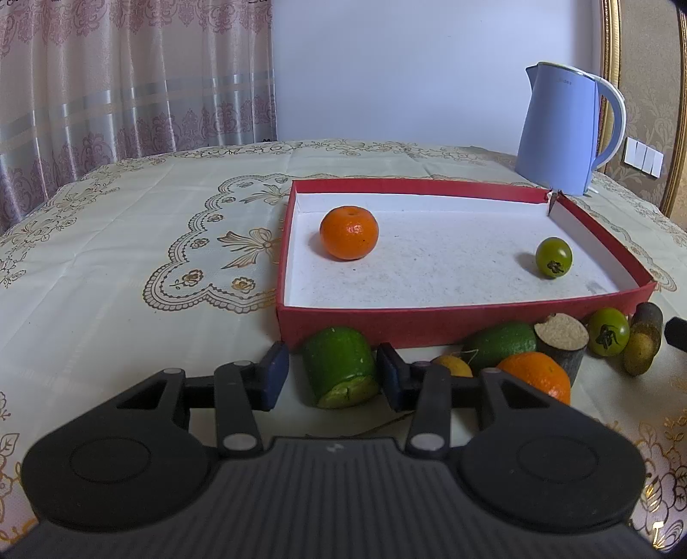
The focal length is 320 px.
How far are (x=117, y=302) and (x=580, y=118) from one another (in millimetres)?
670

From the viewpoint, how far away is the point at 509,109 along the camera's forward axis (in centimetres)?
90.7

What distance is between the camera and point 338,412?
5.53 inches

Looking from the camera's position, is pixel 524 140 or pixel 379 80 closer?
pixel 524 140

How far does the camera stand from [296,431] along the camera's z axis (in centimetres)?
13.2

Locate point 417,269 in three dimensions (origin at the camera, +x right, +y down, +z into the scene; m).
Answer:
(0.062, -0.003, 0.237)

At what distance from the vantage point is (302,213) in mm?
312

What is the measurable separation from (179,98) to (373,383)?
100.3cm

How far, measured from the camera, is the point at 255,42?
1017 mm

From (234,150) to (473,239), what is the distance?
1.500ft

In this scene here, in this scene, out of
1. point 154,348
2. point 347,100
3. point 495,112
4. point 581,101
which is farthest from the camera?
point 347,100

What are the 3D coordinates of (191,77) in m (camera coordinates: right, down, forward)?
(-0.457, -0.620, 0.805)

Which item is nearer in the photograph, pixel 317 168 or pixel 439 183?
pixel 439 183

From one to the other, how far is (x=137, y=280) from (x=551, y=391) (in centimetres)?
27.9

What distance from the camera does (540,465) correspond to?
0.045 metres

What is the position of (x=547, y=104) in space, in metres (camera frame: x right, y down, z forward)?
(0.363, -0.288, 0.401)

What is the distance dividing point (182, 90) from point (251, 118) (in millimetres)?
412

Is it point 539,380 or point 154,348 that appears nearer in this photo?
point 539,380

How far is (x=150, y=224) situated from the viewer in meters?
0.303

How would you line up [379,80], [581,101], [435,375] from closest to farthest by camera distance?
[435,375], [581,101], [379,80]

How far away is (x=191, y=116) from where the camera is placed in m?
0.855

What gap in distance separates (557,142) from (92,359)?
2.144 feet

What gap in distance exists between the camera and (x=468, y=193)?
31.8 centimetres
